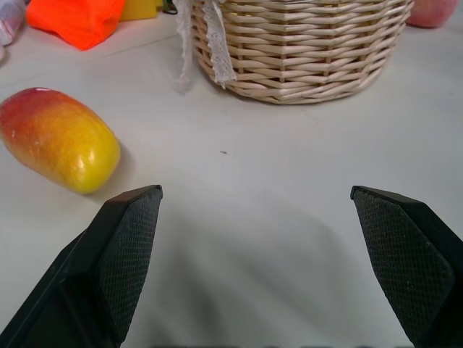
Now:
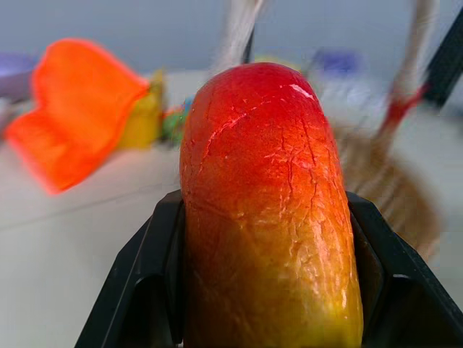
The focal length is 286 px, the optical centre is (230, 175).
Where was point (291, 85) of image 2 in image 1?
moved
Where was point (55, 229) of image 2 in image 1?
[89, 65]
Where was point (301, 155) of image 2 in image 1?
out of view
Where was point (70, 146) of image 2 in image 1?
[85, 8]
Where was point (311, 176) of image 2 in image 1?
out of view
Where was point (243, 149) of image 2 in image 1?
out of view
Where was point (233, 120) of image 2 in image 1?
out of view
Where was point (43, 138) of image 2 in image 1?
[59, 7]
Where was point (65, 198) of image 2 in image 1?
[91, 49]
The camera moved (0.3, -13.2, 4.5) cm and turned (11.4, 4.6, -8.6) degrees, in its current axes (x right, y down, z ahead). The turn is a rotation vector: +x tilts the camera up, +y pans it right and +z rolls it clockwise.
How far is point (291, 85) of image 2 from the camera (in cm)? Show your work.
In image 1: it moved, so can't triangulate
Depth by eye ≈ 8.1 cm
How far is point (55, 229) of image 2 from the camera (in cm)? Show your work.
In image 1: (89, 65)
Lens distortion: small
Without the rotation = (89, 65) rotated by (-11.4, -4.6, 8.6) degrees = (83, 103)
Disparity in y = 103 - 229 = -126 px
Pixels from centre = 103 - 175 = -72 px
Depth = (focal length · move down - pixels from centre · move ahead) / disparity = (286 · (-13.2) - (-72) · 4.5) / (-126) = (-3775.2 - (-324)) / (-126) = -3451.2 / (-126) = 27.4 cm
